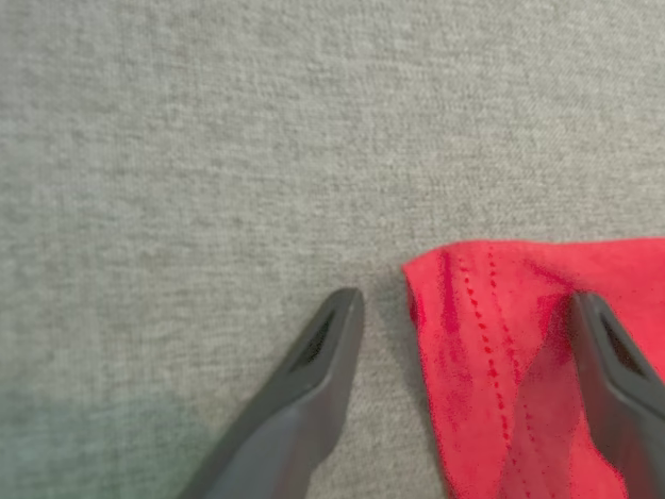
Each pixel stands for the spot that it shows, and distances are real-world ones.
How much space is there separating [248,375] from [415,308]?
0.101 ft

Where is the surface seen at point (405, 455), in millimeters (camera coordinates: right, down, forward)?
(13, 36, 89)

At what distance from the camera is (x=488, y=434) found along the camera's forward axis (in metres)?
0.092

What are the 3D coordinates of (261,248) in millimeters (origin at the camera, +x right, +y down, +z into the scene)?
(-12, 0, 93)

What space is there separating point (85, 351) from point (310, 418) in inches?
1.34

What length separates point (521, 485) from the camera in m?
0.090

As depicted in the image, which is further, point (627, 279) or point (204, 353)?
point (627, 279)

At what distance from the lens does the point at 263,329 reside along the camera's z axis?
0.089 m

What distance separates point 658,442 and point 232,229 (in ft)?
0.244

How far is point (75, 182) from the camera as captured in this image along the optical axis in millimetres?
90

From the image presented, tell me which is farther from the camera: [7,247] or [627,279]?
[627,279]

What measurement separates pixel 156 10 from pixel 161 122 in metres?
0.023

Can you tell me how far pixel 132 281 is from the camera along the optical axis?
87 millimetres

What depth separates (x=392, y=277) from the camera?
97mm

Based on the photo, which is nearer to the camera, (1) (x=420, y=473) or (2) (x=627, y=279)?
(1) (x=420, y=473)

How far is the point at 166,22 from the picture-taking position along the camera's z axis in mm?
102

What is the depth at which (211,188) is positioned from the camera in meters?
0.094

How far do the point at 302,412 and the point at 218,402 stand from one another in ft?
0.050

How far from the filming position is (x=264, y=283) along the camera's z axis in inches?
3.61

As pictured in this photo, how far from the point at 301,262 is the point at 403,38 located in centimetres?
5.6

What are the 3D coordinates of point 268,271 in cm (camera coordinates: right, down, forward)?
(-1.0, 0.4, 9.2)
